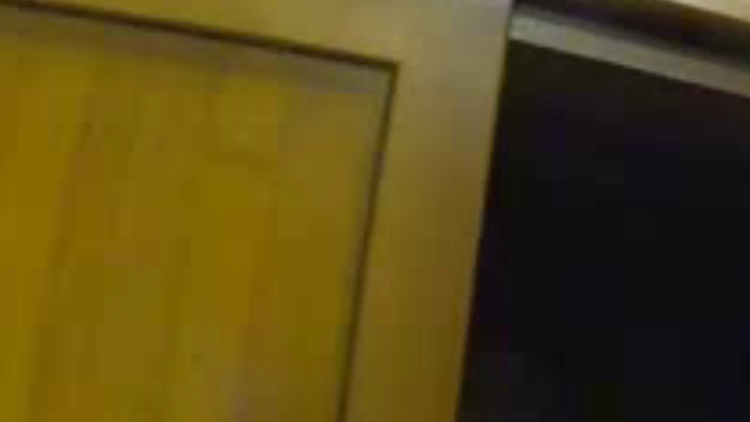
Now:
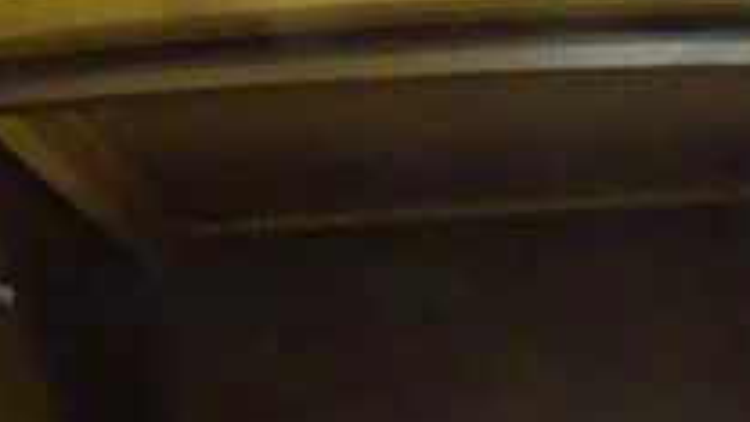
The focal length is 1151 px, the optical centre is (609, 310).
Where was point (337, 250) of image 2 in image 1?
hidden
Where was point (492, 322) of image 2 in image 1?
hidden
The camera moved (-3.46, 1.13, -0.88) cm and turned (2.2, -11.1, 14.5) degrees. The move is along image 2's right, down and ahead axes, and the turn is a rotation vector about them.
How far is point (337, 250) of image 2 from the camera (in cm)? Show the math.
Match in image 1: hidden, so can't triangulate
Depth: about 68.4 cm
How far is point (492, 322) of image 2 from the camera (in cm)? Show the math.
Match in image 1: hidden, so can't triangulate
Depth: about 68.9 cm
